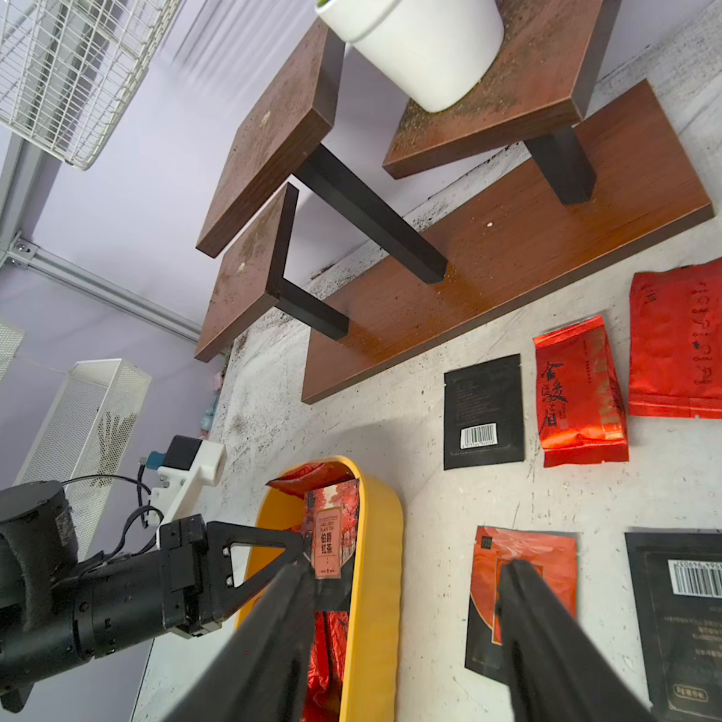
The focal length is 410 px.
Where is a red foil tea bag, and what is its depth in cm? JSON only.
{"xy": [679, 347], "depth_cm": 26.1}
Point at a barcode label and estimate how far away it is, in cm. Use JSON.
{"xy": [719, 580], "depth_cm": 21.3}
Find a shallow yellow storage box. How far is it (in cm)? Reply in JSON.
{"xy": [374, 612], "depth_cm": 30.5}
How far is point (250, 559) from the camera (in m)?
0.394
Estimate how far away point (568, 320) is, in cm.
33.5
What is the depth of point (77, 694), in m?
0.604
